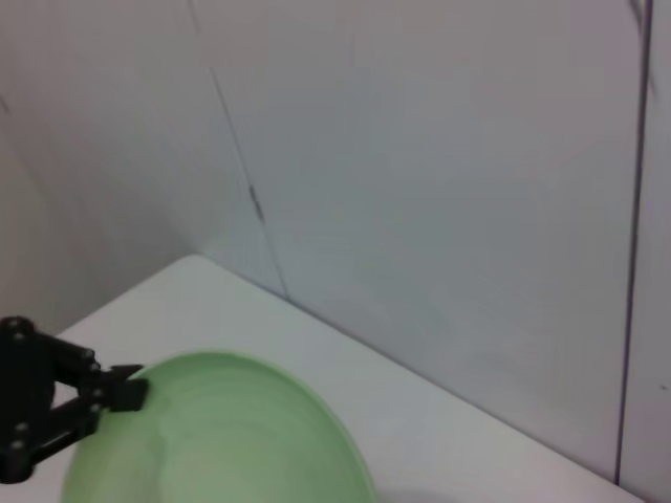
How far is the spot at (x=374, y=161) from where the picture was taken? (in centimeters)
48.9 cm

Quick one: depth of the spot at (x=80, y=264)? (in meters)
1.414 m

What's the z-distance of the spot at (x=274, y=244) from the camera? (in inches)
27.3 in

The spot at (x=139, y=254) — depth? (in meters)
1.075 m

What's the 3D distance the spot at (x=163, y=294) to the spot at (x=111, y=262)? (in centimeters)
47.3 cm

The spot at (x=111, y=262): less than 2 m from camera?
Yep

